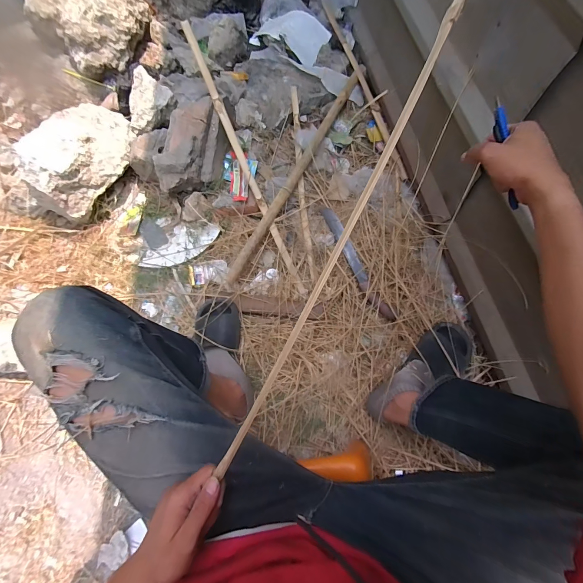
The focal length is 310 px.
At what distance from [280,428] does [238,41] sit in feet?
4.20

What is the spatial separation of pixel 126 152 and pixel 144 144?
0.07 meters

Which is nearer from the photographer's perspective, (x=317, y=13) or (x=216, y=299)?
(x=216, y=299)

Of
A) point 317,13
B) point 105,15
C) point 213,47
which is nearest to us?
point 105,15

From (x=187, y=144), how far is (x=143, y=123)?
225mm

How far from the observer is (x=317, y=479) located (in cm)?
48.3

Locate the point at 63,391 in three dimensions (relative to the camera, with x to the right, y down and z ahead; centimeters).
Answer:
(-26.8, 11.7, 37.2)

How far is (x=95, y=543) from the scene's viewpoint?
2.385ft

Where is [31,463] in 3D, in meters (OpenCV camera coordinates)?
(-0.645, 0.427, 0.793)

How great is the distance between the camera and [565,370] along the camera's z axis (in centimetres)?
30.8

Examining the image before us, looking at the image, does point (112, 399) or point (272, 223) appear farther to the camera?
point (272, 223)

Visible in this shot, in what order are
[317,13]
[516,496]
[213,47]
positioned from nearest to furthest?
[516,496] < [213,47] < [317,13]

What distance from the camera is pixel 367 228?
921 millimetres

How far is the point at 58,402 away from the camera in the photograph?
1.213 ft

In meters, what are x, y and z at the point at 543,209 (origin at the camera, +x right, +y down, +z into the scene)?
(0.282, -0.092, 0.336)

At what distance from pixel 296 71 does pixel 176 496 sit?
1.27 metres

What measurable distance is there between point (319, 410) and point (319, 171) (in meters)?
0.73

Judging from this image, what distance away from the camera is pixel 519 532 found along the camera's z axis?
0.35 m

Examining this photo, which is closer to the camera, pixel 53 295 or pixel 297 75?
pixel 53 295

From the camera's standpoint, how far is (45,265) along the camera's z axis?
38.41 inches

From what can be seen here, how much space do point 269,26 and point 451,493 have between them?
1478 mm

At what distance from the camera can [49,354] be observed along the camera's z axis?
1.199 ft

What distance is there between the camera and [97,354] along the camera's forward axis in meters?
0.39
